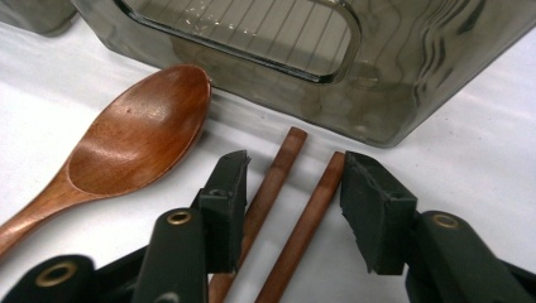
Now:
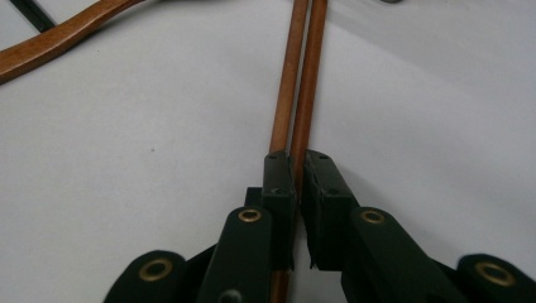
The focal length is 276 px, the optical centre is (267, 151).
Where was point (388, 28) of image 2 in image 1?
hidden
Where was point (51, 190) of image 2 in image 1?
out of view
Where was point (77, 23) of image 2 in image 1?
out of view
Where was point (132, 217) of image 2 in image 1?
out of view
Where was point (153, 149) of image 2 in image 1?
out of view
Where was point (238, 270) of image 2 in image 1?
on the gripper
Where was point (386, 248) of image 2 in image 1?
on the gripper
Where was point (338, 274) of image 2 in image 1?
on the gripper
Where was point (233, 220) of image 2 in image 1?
on the gripper
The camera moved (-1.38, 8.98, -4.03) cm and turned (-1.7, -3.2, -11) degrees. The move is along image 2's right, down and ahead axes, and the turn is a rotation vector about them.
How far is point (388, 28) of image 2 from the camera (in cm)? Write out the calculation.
In image 1: hidden, so can't triangulate
Depth ~ 14.8 cm
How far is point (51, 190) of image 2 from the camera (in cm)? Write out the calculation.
In image 1: out of view, so can't triangulate
Depth ~ 11.6 cm
